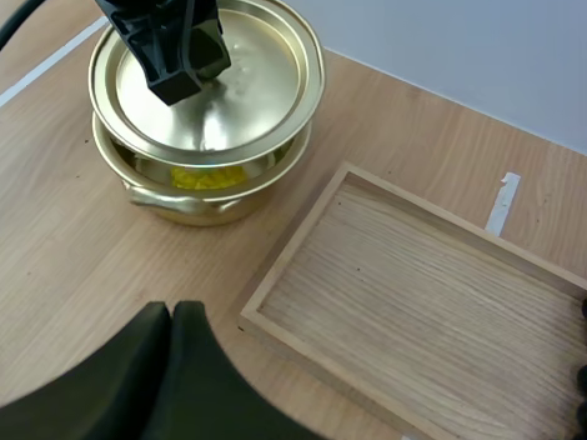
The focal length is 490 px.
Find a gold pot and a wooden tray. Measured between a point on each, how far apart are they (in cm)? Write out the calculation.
Gold pot: pixel (245, 126), depth ~ 32.0 cm
Wooden tray: pixel (453, 333), depth ~ 33.6 cm
Gap across the image ~ 20.4 cm
Depth gap = 33.6 - 32.0 = 1.6 cm
Distance = sqrt(gap across the image**2 + depth gap**2) = sqrt(20.4**2 + 1.6**2) = 20.5 cm
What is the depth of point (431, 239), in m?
0.377
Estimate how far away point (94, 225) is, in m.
0.393
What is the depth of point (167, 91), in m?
0.235
